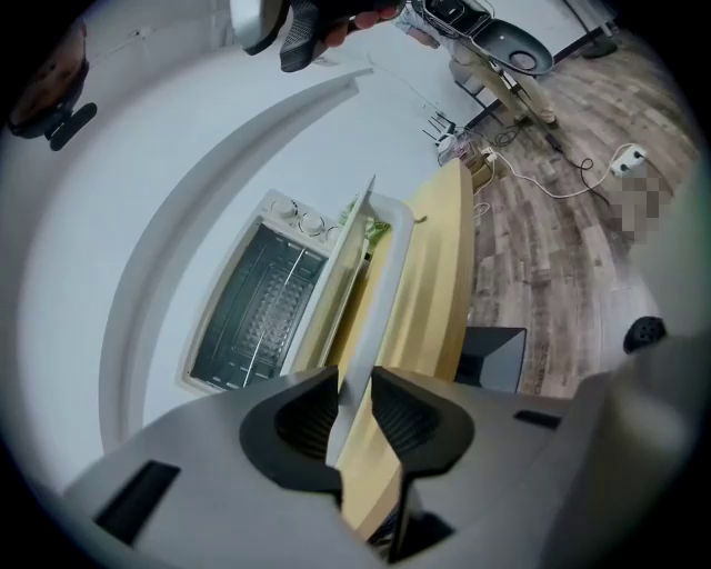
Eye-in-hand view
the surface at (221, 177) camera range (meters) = 0.611
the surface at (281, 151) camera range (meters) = 0.746
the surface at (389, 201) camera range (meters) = 0.125
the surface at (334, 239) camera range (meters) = 0.344
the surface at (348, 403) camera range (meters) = 0.097
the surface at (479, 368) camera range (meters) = 0.580
